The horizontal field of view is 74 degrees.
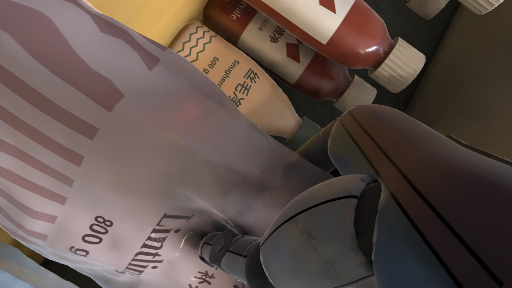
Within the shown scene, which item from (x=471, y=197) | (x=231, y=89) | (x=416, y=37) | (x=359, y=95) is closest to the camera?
(x=471, y=197)

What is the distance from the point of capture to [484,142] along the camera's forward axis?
1.232ft

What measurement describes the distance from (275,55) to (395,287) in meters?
0.368

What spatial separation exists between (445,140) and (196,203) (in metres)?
0.086

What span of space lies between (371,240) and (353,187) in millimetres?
12

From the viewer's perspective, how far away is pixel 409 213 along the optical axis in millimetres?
62

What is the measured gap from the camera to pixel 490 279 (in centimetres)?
4.8

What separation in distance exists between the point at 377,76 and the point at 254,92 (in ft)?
0.427

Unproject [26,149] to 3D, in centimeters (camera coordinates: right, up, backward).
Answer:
(-8.0, -0.2, -11.9)

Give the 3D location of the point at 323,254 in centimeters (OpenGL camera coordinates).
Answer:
(1.5, -2.5, -7.8)

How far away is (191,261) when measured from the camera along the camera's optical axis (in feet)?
0.498

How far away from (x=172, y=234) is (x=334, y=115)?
1.646 ft

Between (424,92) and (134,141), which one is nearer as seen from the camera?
(134,141)

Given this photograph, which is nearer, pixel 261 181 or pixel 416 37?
pixel 261 181

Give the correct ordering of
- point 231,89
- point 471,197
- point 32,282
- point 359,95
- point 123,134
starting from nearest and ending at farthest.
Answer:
point 471,197, point 123,134, point 32,282, point 231,89, point 359,95

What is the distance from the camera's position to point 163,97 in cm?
11.4

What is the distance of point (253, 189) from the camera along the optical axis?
119 millimetres

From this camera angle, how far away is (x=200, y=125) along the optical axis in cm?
11.5

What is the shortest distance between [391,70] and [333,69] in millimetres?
88

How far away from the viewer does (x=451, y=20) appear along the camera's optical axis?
711 millimetres

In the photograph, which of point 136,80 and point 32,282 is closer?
point 136,80

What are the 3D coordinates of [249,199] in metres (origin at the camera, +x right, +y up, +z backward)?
(-0.002, -0.019, -0.120)

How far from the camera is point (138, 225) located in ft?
0.448
